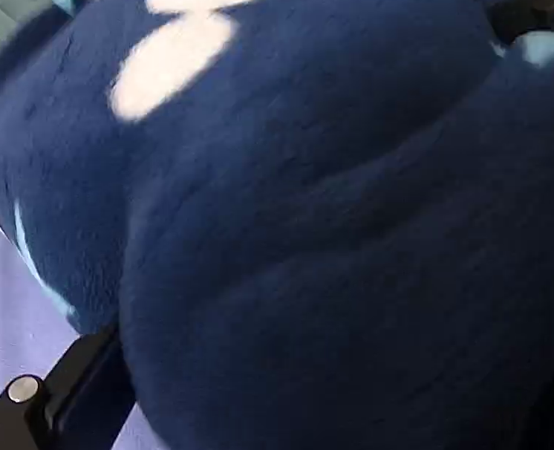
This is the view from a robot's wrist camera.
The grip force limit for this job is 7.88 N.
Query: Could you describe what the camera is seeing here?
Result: A soft, dark blue fabric with a fuzzy texture fills most of the view, with pale cream spots near the top and a few light blue accents. A lavender surface shows at the lower left, where a black gripper part with a round, light-coloured fastener is also visible.
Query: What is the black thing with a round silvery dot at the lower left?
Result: Part of the gripper
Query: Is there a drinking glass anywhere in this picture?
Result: No, there isn't.
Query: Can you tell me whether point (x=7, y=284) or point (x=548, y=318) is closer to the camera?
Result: point (x=548, y=318)
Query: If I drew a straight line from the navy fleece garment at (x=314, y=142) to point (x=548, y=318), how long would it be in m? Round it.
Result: about 0.05 m
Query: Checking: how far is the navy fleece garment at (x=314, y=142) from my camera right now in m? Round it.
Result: about 0.08 m
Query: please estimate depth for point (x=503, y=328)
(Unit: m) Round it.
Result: about 0.07 m
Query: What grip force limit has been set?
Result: 7.88 N
